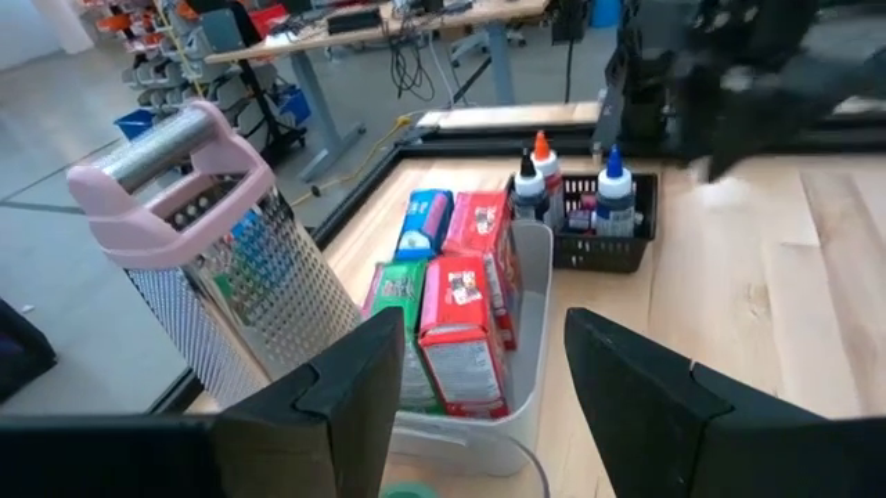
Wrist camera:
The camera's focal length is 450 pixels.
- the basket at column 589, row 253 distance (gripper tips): 34.1 centimetres
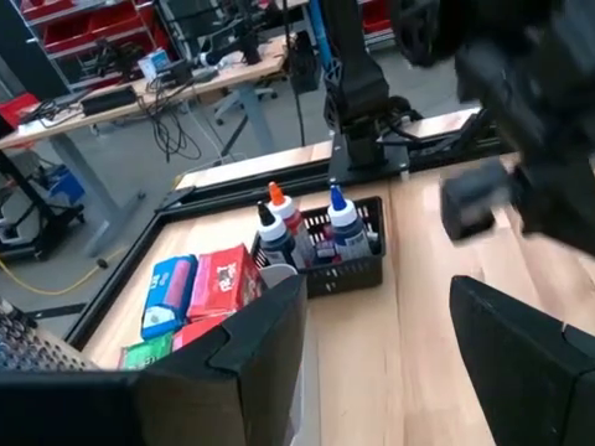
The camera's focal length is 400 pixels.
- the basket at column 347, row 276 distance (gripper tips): 31.8 centimetres
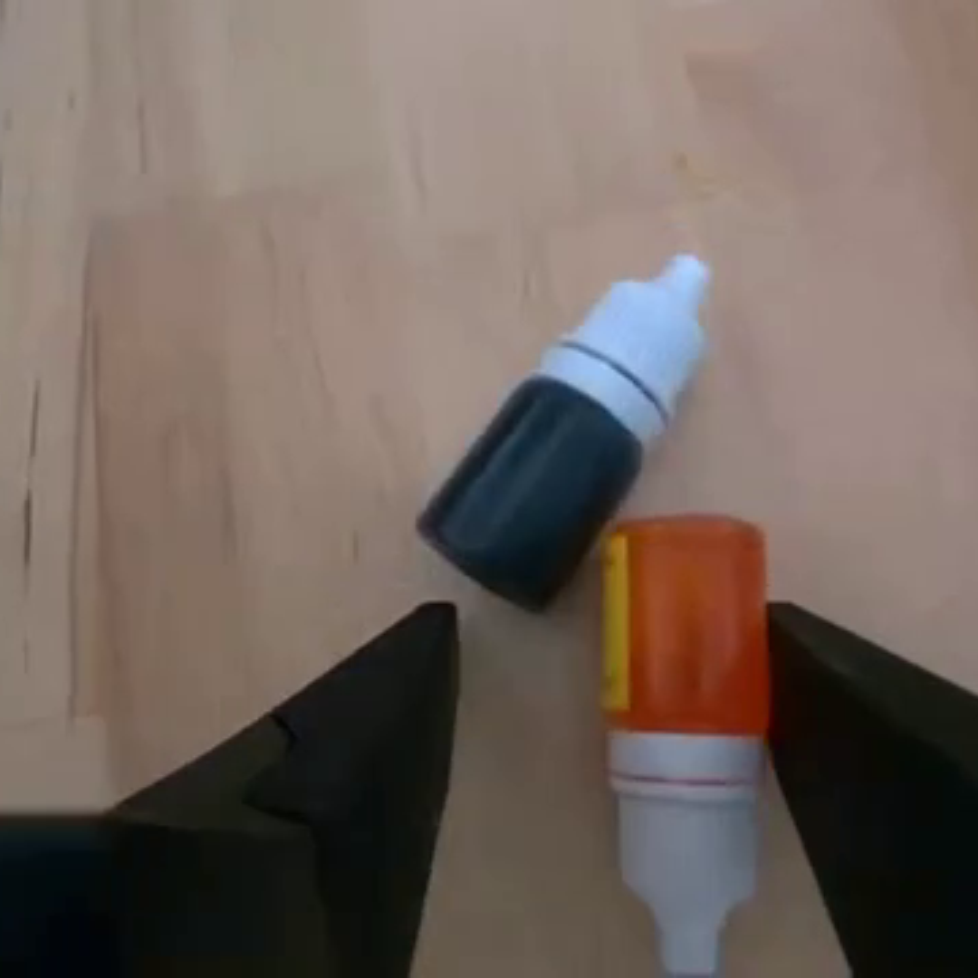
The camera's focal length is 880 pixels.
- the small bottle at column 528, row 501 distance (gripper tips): 2.5 centimetres
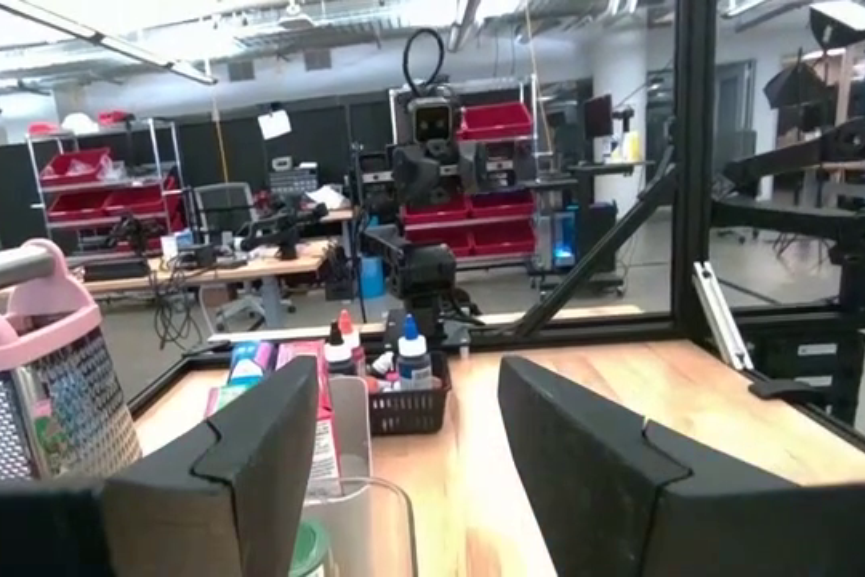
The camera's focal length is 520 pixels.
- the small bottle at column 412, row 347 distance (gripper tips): 41.9 centimetres
